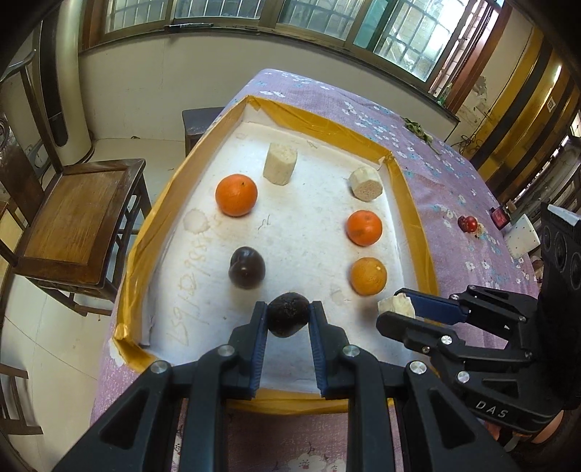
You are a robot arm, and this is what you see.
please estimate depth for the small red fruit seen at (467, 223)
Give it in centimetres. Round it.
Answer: Maybe 31 cm.
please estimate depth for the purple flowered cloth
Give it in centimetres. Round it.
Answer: Maybe 44 cm.
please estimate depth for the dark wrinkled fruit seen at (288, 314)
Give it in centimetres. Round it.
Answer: Maybe 11 cm.
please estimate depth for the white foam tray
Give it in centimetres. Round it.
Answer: Maybe 20 cm.
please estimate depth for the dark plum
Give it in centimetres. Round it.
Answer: Maybe 14 cm.
